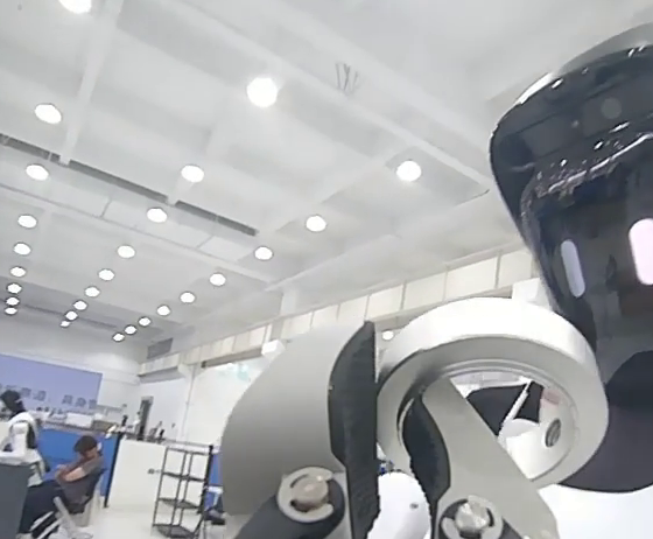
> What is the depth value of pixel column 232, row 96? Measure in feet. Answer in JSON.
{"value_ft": 17.8}
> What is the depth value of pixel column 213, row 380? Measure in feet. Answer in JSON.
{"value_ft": 23.8}
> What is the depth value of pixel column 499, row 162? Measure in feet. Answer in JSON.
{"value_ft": 1.2}
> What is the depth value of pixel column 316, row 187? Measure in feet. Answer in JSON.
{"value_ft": 20.9}
